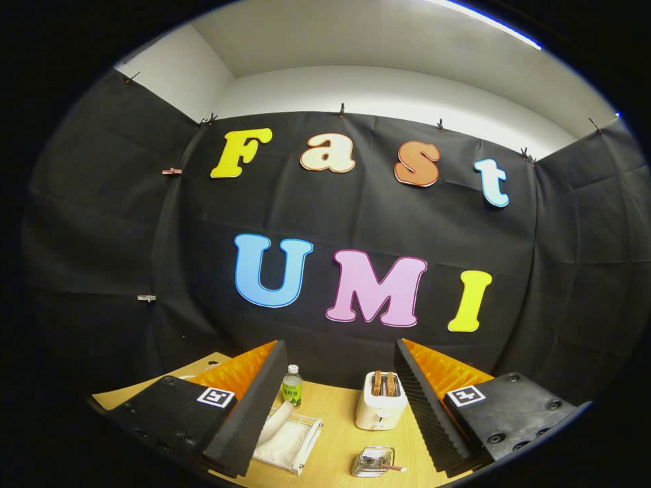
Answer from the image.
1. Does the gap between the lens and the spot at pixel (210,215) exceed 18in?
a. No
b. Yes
b.
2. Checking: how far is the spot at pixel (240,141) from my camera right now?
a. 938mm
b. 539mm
a.
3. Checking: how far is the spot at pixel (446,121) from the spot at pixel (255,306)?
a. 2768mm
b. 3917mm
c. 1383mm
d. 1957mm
c.
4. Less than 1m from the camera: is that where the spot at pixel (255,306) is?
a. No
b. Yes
b.
